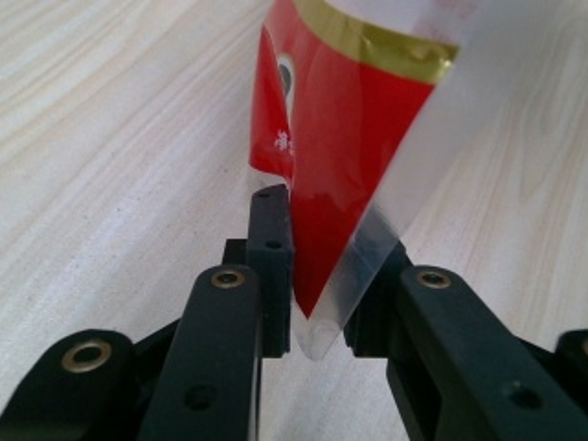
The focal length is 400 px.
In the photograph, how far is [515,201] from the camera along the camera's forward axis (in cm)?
18.8

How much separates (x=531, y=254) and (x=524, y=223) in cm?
1.5

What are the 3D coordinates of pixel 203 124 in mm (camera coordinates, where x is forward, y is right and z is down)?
(170, -39, -41)

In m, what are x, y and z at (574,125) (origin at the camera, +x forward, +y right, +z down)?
(0.222, 0.154, -0.052)

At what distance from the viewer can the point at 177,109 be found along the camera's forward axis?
171mm

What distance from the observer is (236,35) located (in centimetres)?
19.8

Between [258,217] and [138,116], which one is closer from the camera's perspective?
[258,217]

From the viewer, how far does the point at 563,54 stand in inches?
9.88

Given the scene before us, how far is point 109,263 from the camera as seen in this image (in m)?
0.136

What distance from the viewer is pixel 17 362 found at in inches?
4.61

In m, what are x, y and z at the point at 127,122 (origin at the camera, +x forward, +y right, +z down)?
(0.162, -0.069, -0.041)

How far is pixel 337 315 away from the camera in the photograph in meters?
0.090

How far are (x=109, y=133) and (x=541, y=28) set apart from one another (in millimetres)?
267

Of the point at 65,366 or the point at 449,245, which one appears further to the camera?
the point at 449,245

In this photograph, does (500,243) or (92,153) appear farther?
(500,243)

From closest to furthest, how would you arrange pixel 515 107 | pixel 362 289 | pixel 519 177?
pixel 362 289 → pixel 519 177 → pixel 515 107

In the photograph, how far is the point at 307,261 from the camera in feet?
0.305

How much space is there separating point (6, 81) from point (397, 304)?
17.6cm

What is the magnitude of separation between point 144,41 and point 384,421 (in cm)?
18.8

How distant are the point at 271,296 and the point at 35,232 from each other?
0.100m

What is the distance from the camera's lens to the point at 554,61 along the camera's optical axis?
24.5 centimetres

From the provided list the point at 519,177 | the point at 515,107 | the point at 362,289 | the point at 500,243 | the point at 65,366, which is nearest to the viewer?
the point at 65,366
